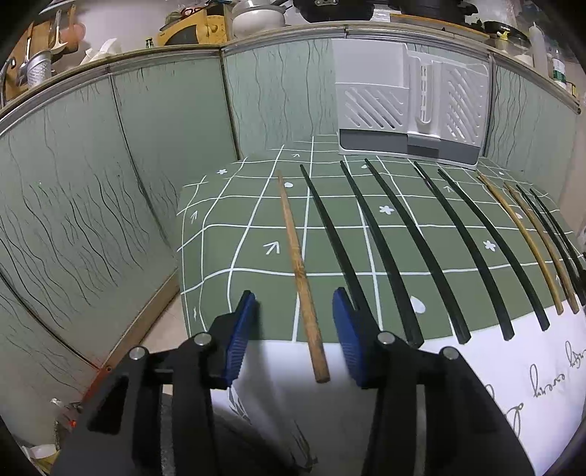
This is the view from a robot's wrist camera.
The z-distance from the camera to the spot at pixel [157, 313] is 24.1 inches.
The z-distance from the camera to the spot at pixel [329, 165] is 11.1 inches.
The z-distance from the camera to the spot at pixel [178, 91] is 19.7 inches.
The z-distance from the camera to the spot at pixel [248, 134] is 30.5 inches.
The z-distance from the camera to the spot at pixel [333, 230] is 7.0 inches.
The z-distance from the camera to the spot at pixel [271, 371] is 4.0 inches.
